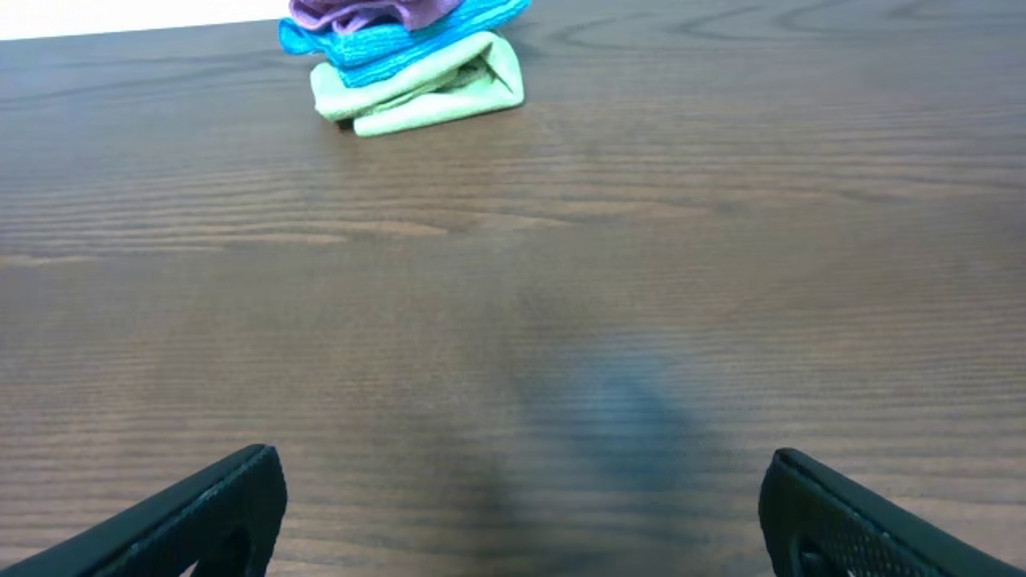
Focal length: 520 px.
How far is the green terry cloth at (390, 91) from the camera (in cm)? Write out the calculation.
Actual span ≈ 15.0 cm
Edges: (315, 106), (518, 66)
Apparent span = sqrt((518 - 315)^2 + (106 - 66)^2) = 207 px
Depth = focal length * actual span / apparent span = 520 * 15.0 / 207 = 37.7 cm
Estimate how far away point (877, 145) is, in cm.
34.5
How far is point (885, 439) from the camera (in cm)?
21.7
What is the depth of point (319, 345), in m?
0.268
